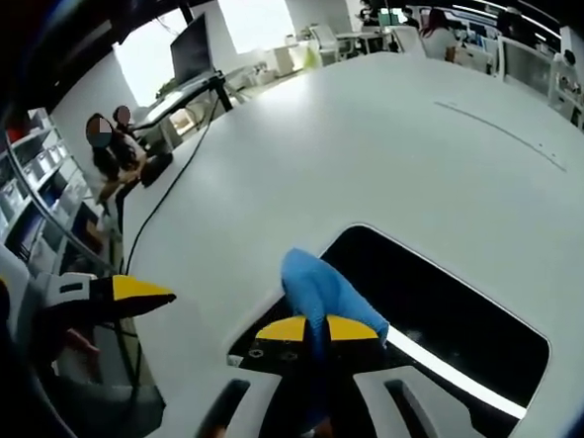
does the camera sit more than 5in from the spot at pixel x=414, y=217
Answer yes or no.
yes
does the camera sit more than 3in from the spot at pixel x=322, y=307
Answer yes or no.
yes
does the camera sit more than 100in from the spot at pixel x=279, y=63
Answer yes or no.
yes
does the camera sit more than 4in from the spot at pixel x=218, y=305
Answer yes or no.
yes
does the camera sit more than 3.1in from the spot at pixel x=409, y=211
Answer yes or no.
yes
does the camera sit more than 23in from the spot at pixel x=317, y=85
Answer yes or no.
no
